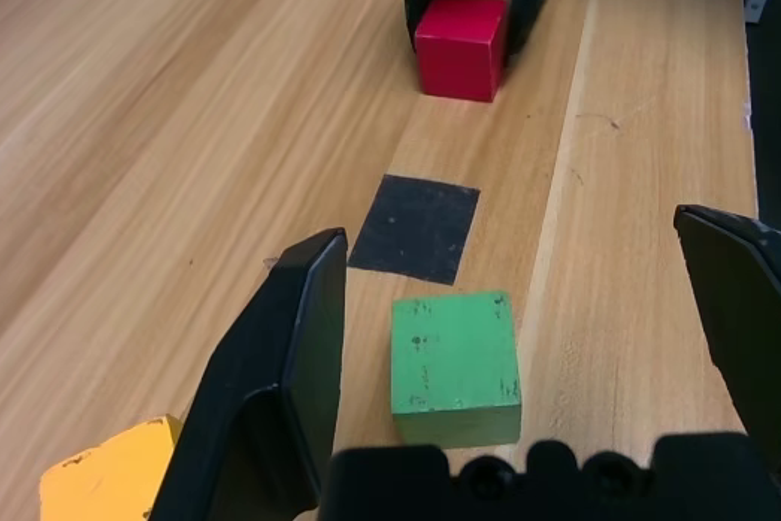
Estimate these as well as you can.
* **width (the green block) (cm):** 4.1
* **the green block camera range (cm):** 19.1
